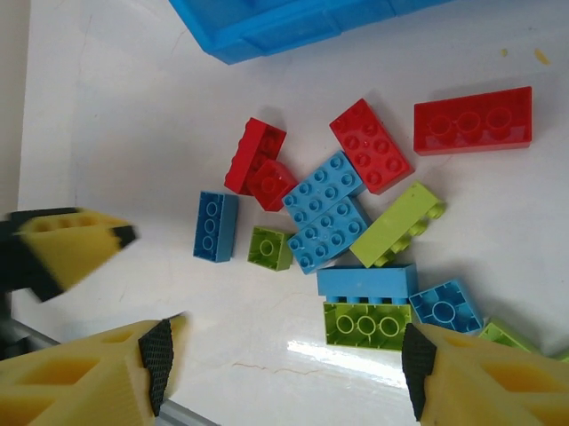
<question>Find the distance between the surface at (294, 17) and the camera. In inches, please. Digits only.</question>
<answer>10</answer>
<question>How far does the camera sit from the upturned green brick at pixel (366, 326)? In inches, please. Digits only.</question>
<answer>10</answer>
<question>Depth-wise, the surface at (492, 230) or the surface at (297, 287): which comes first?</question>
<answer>surface at (492, 230)</answer>
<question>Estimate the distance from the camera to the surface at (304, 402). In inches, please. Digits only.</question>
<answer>11</answer>
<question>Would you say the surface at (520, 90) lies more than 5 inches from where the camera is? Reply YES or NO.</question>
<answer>YES</answer>
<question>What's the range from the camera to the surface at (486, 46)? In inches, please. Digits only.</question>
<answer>9</answer>
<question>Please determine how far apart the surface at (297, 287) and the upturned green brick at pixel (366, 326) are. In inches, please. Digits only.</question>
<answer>3</answer>
